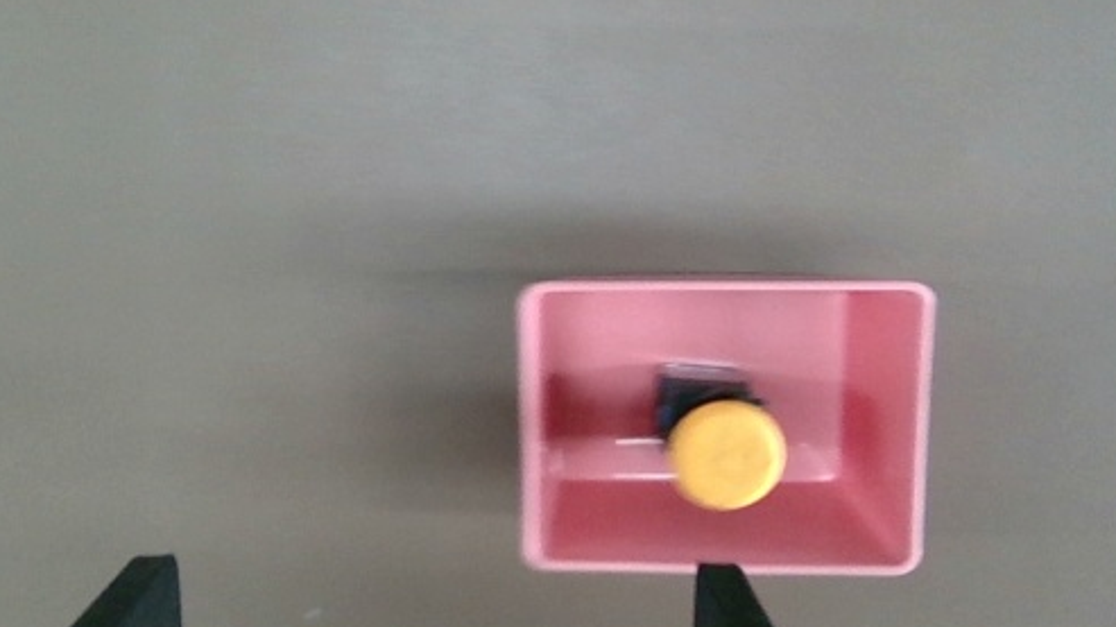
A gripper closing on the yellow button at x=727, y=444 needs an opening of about 4 centimeters.
